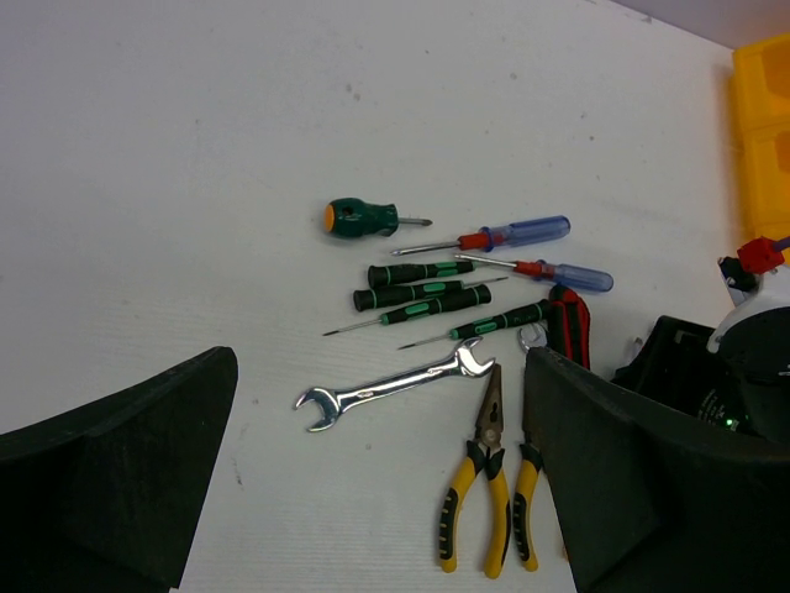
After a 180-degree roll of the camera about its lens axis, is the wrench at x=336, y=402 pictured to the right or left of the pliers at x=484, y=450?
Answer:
right
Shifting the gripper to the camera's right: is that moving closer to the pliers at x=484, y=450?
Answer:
yes
